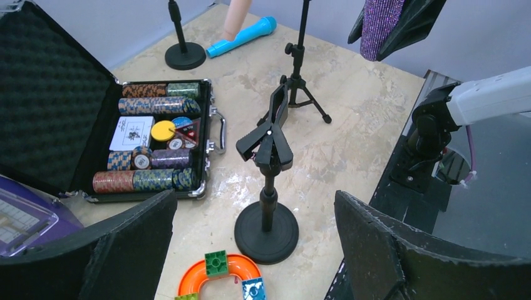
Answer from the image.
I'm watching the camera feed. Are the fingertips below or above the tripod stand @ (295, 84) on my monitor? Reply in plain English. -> The fingertips appear below the tripod stand @ (295, 84) in the picture.
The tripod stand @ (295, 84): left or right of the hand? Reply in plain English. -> To reach the tripod stand @ (295, 84), the hand has to go right.
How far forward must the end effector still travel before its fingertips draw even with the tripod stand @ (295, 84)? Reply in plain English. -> The remaining forward travel before the fingers are even with the tripod stand @ (295, 84) is 15.7 inches.
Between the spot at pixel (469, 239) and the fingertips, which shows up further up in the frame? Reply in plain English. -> In the frame, the fingertips appear further up.
